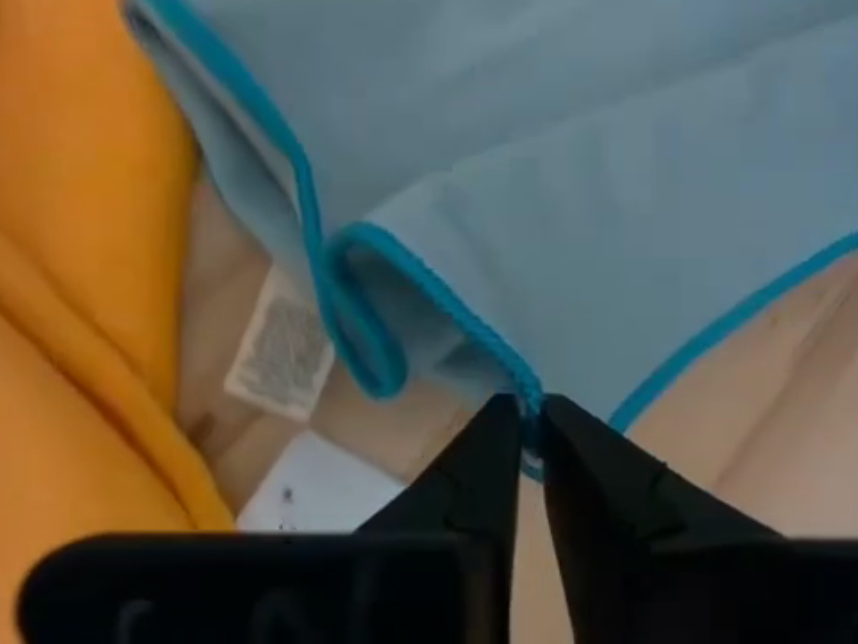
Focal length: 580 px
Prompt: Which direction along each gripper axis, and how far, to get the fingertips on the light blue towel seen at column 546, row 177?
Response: 0.8cm to the right, 3.8cm up, 8.6cm forward

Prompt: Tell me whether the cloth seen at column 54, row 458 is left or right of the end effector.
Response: Left

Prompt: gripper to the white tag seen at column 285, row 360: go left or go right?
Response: Left

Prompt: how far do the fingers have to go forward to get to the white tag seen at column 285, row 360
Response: 5.2cm

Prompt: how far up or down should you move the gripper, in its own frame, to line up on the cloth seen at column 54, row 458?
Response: 1.4cm down

